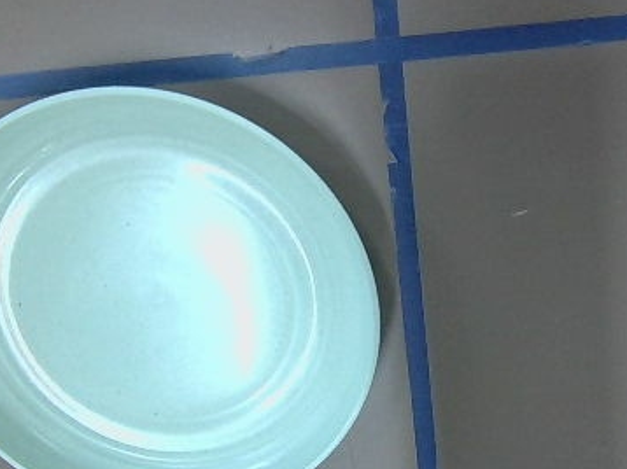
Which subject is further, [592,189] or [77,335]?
[77,335]

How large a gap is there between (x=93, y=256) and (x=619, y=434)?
25.7cm

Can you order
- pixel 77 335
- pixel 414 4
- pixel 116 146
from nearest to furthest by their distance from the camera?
pixel 414 4
pixel 116 146
pixel 77 335

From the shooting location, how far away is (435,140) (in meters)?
0.34

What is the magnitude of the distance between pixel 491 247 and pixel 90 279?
0.18m

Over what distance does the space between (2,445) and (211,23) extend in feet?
0.69

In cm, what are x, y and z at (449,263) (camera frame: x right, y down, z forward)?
(6.0, 1.3, 35.9)

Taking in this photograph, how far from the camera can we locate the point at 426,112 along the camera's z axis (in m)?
0.34

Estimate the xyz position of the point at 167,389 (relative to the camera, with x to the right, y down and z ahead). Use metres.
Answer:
(-0.067, 0.072, 0.387)

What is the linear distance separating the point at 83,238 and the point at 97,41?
83mm

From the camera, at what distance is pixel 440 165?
34.7 centimetres

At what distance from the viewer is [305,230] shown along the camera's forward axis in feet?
1.15

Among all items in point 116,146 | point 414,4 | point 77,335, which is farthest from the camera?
point 77,335

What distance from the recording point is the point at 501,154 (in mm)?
342

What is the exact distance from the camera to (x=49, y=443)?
15.42 inches

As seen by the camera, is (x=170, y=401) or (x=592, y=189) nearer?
(x=592, y=189)

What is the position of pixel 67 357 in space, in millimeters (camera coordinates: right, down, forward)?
(-112, 57, 387)

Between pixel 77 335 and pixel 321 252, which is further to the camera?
pixel 77 335

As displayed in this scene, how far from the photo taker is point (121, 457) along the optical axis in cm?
39.5

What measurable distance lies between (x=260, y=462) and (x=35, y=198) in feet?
0.50

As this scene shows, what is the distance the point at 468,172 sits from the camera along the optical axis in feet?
1.14

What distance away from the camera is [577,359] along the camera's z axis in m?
0.37

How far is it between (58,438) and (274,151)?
6.91 inches
